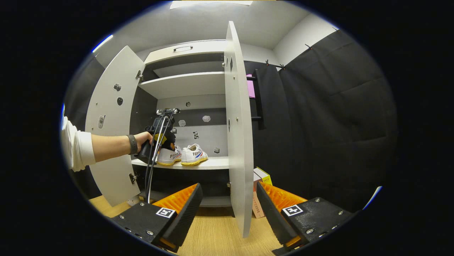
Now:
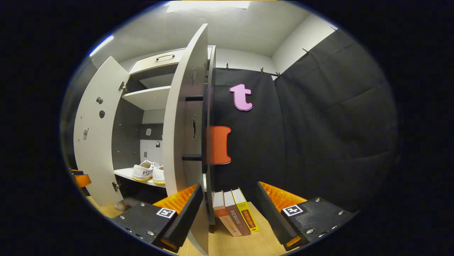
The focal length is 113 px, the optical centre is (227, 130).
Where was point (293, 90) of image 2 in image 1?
[297, 81]
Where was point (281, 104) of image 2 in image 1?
[286, 93]
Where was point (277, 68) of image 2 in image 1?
[279, 60]
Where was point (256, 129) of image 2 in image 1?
[266, 115]
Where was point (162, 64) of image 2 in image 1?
[181, 54]
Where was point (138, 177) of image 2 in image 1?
[165, 161]
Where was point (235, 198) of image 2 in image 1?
[258, 174]
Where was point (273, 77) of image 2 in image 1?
[277, 69]
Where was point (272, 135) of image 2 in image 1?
[280, 121]
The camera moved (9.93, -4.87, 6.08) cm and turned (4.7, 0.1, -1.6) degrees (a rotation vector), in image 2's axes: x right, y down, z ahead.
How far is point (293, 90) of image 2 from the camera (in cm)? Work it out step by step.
Match in image 1: (297, 81)
Lens distortion: too large to triangulate
Depth by eye ≈ 80.2 cm
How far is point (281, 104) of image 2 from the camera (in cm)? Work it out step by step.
Match in image 1: (286, 93)
Lens distortion: too large to triangulate
Depth by eye ≈ 93.7 cm
